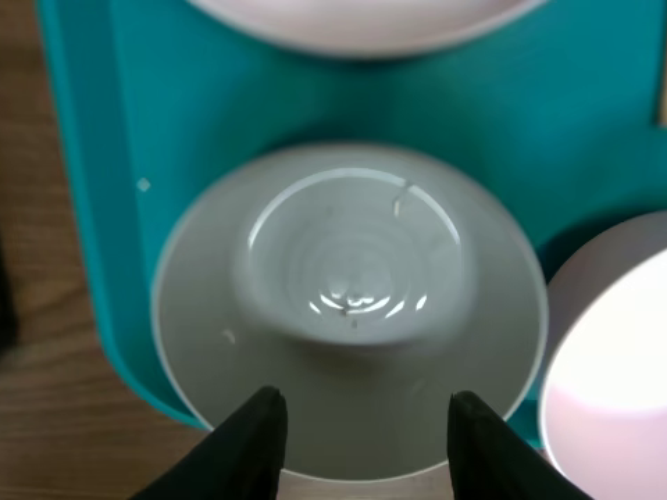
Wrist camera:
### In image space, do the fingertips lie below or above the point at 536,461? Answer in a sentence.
The fingertips appear above the point at 536,461 in the frame.

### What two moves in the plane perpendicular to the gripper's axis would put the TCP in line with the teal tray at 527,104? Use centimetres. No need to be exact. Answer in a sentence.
The sideways and vertical offset from the gripper's axis to the teal tray at 527,104 is 6 centimetres to the right and 5 centimetres up.

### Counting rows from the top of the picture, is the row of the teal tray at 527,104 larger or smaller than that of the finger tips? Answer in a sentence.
The row number is smaller for the teal tray at 527,104.

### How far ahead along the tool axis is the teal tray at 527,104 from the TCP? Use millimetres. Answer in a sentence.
The gripper's remaining advance to be level with the teal tray at 527,104 is 95 millimetres.

